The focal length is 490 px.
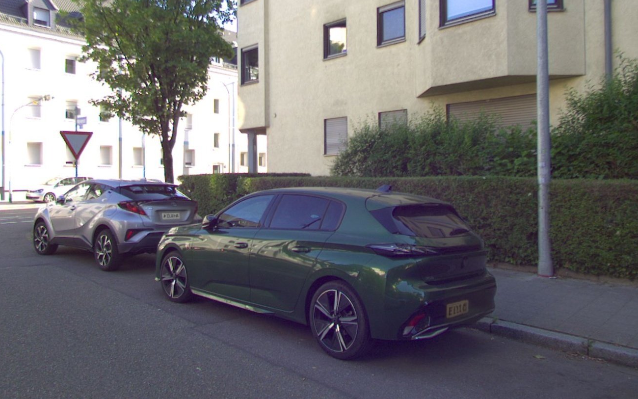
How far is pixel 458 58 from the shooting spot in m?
10.2

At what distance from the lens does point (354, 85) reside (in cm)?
1338

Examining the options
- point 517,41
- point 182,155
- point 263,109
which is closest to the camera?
point 517,41

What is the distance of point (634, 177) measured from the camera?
7.40 metres

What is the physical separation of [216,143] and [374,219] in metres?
41.6

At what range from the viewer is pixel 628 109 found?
24.1 feet

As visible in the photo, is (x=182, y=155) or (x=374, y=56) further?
(x=182, y=155)

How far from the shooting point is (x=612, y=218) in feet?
22.2

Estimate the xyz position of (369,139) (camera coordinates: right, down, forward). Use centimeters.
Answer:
(111, -132, 1096)

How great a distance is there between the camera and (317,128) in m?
14.3

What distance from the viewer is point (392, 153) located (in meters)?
10.4

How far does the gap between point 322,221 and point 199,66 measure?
16212 millimetres

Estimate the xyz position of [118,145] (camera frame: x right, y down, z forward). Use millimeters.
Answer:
(-14970, -3864, 35056)

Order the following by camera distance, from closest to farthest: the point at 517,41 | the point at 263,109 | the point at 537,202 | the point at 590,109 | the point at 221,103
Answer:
the point at 537,202
the point at 590,109
the point at 517,41
the point at 263,109
the point at 221,103

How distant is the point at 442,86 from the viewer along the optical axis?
34.7 feet

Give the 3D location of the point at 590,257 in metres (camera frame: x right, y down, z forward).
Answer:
(3.52, 0.72, 6.85)

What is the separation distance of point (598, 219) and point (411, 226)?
3818mm

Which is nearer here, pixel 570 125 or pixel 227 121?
pixel 570 125

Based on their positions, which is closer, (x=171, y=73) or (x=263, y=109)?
(x=263, y=109)

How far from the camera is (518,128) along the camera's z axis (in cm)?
1055

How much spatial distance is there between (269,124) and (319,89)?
2.36m

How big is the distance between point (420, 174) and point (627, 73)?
12.2ft

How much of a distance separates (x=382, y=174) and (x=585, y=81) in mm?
4192
